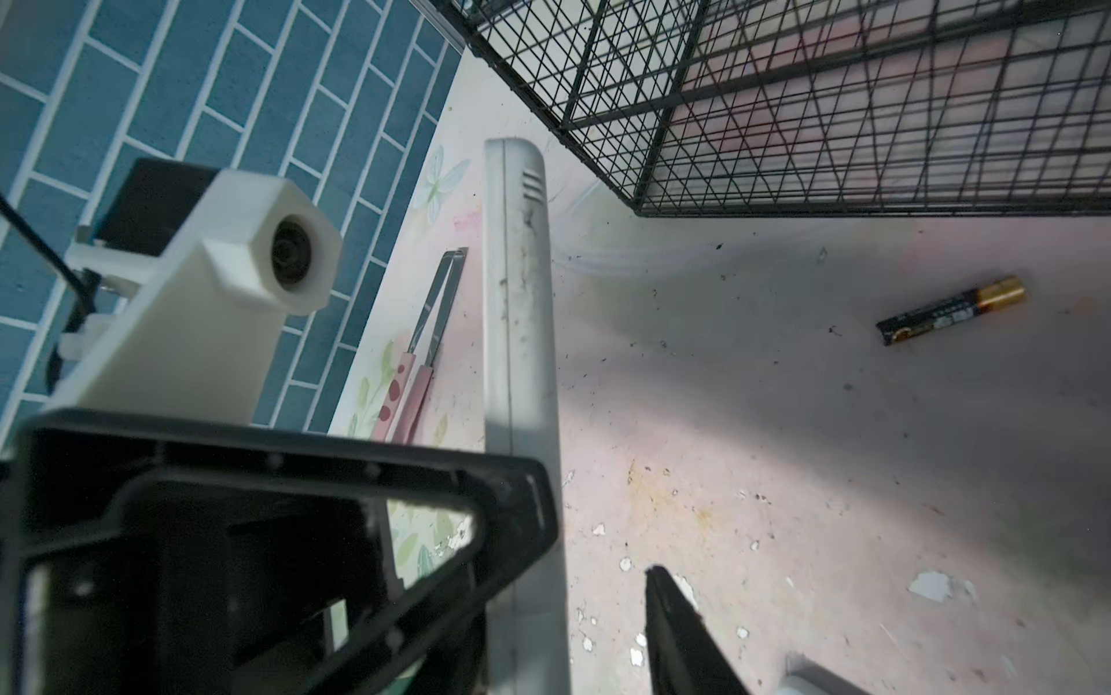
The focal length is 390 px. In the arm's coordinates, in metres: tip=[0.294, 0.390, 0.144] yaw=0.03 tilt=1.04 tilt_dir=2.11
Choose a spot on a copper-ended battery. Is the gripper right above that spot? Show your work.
Copper-ended battery: at (1004, 293)
Spot straight below the gripper: (735, 560)
Error right in the image ~ 0.116 m
Error up in the image ~ 0.090 m
Image right, in the arm's axes = (cos(yaw), sin(yaw)) = (cos(0.03), sin(0.03)) = (1.000, 0.030)
Image up, in the arm's axes = (-sin(yaw), cos(yaw)) = (-0.030, 1.000)
Move = error right * image right + error up * image up = 0.116 * (1.000, 0.030) + 0.090 * (-0.030, 1.000) = (0.113, 0.093) m
Target = tip + move = (0.294, 0.390) + (0.113, 0.093) = (0.407, 0.483) m
Length of the move = sqrt(0.113**2 + 0.093**2) = 0.146 m
Lined up (within 0.02 m)? 0.146 >= 0.02, so no
